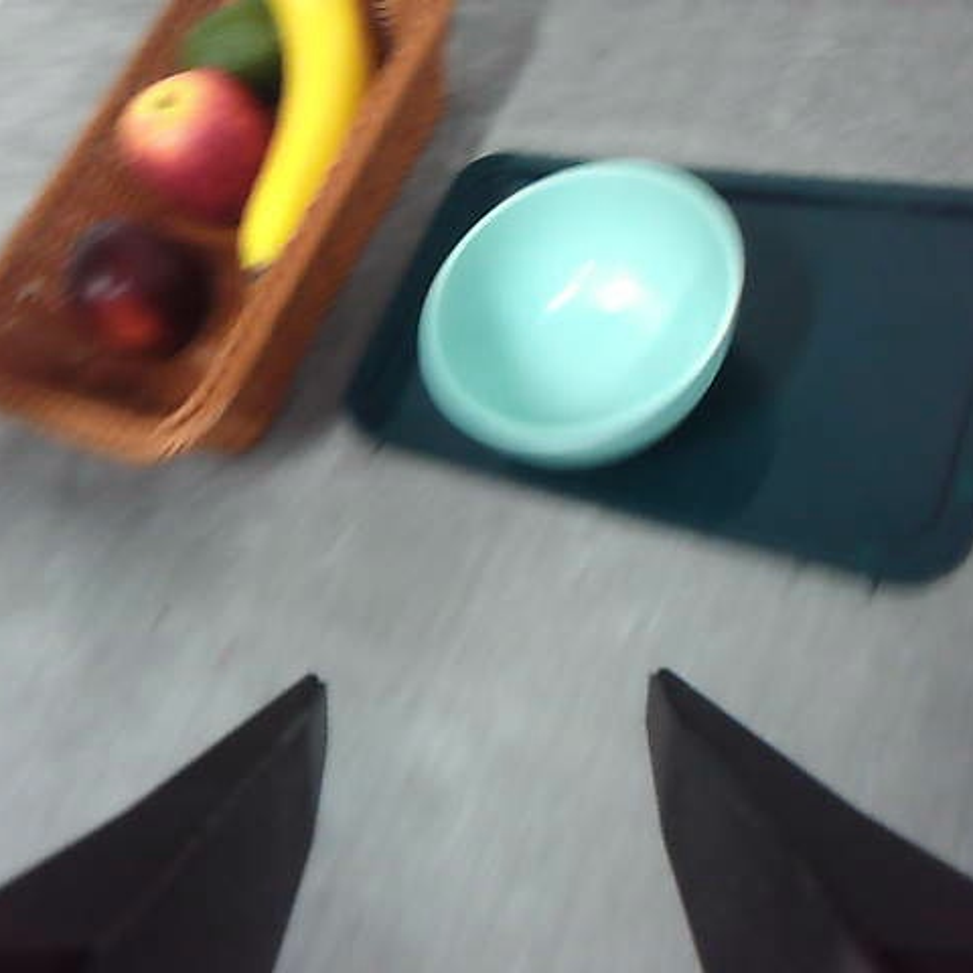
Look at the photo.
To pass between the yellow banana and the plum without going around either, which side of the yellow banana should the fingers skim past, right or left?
left
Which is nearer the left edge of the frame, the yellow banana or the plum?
the plum
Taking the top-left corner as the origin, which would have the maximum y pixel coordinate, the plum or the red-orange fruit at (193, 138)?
the plum
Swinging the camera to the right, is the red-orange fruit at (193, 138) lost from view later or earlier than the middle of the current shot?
earlier
